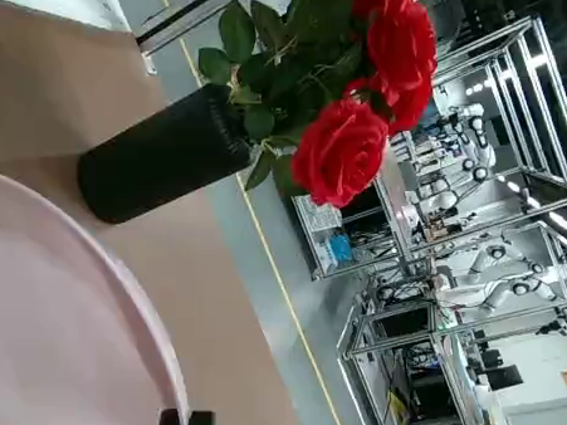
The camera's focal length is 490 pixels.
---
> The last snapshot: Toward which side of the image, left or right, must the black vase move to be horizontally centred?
right
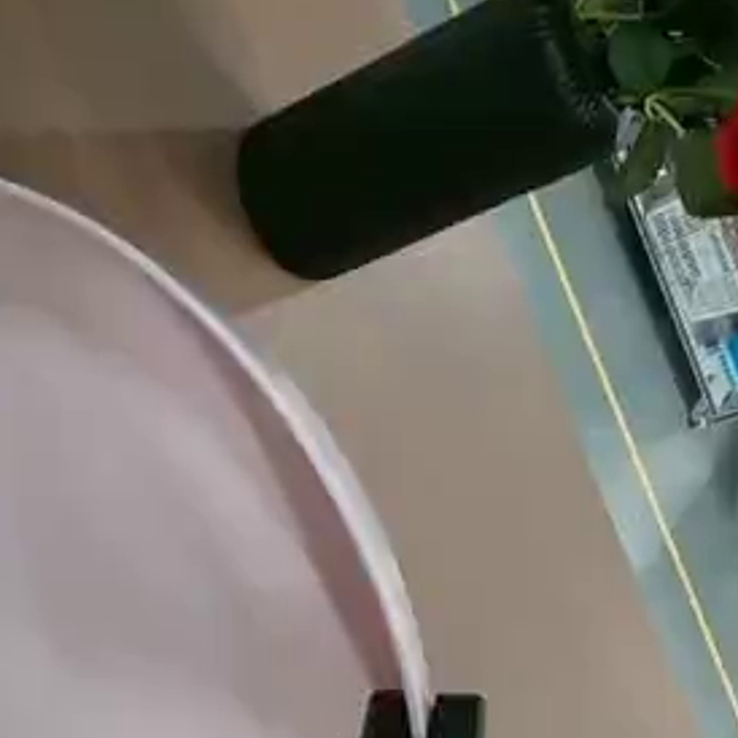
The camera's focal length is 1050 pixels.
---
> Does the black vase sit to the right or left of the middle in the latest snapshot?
right
